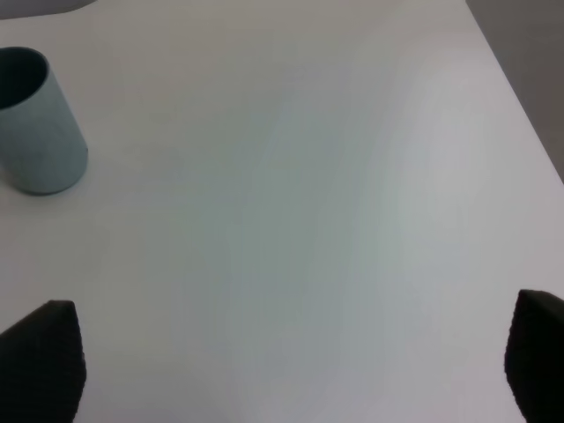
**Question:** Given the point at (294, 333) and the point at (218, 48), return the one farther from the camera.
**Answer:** It would be the point at (218, 48).

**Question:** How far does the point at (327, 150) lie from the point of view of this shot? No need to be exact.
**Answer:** I'd say 45 centimeters.

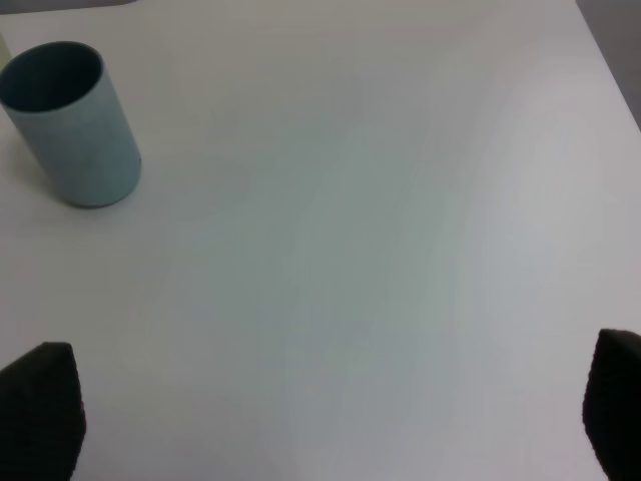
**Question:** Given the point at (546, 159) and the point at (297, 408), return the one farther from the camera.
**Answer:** It would be the point at (546, 159).

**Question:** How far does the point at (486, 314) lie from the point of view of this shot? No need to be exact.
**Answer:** I'd say 38 centimeters.

